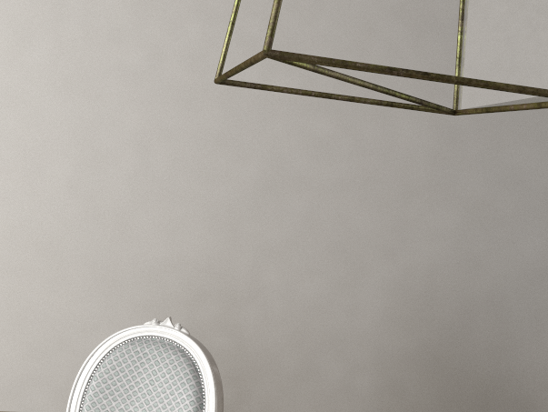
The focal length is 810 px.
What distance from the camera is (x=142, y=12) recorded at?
11.2 feet

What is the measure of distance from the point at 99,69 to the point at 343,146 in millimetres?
1103

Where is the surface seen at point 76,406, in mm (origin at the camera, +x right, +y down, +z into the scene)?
(-421, 426, 1696)

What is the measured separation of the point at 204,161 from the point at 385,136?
828 millimetres

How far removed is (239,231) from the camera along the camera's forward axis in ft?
11.7

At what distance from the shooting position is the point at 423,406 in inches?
149

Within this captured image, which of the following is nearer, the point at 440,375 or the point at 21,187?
the point at 21,187

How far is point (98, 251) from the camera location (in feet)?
11.3

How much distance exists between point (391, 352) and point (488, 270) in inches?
23.8

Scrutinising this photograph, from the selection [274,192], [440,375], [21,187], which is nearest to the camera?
[21,187]

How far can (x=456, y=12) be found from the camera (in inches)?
145

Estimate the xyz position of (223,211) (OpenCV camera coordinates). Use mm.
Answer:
(-223, 25, 3530)

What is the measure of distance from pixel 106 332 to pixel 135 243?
0.41 metres

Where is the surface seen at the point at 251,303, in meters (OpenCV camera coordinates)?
(-0.10, 0.44, 3.59)

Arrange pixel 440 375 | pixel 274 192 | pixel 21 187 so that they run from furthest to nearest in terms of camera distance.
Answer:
pixel 440 375
pixel 274 192
pixel 21 187

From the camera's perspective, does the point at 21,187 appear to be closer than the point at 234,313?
Yes

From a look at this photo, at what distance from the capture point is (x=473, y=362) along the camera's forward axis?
12.6ft

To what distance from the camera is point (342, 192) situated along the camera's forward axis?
3.63 m

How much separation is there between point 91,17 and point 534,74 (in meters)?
2.80

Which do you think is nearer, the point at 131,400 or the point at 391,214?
the point at 131,400

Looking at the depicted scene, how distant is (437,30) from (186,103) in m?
1.17

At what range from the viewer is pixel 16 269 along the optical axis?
3.37m

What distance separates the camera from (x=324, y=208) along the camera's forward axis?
362 cm
